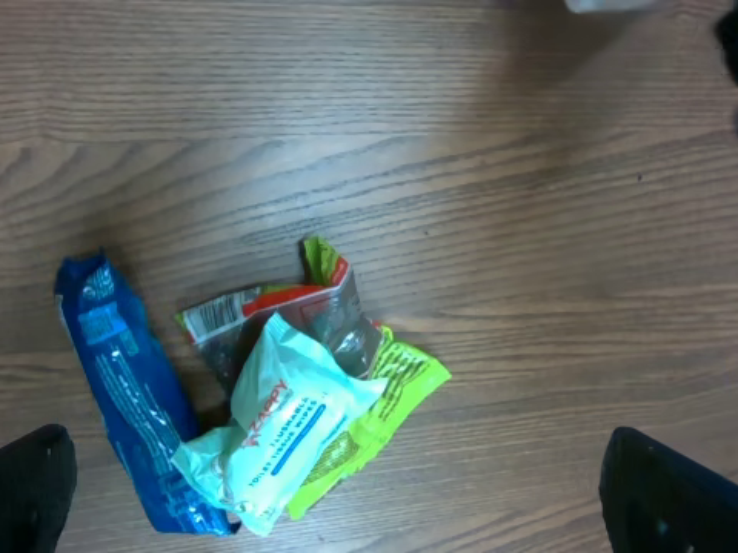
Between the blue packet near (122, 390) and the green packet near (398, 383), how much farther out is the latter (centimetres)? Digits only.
6.7
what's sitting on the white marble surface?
the surface is brown wood grain, not white marble, and it has some packets on it
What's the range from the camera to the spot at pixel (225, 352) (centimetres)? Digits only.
29.5
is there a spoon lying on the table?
no, there's no spoon
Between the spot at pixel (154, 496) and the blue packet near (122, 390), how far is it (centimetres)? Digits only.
6.8
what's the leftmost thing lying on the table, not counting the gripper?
a dark blue packet
